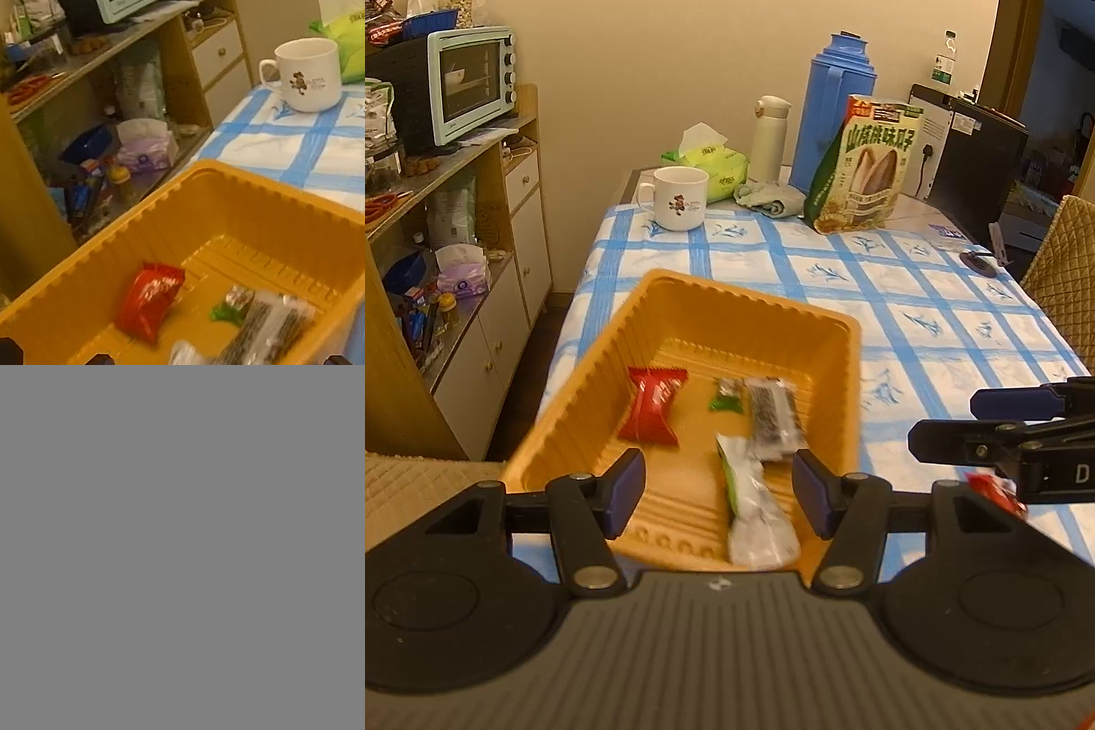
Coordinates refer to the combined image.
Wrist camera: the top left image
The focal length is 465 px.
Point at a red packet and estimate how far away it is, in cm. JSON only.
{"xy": [152, 298], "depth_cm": 35.9}
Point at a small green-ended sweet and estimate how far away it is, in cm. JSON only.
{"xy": [226, 311], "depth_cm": 36.0}
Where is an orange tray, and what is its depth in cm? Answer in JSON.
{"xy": [282, 190], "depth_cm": 36.4}
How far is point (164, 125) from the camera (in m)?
1.147
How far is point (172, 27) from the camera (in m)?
1.104
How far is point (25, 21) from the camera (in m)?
1.013
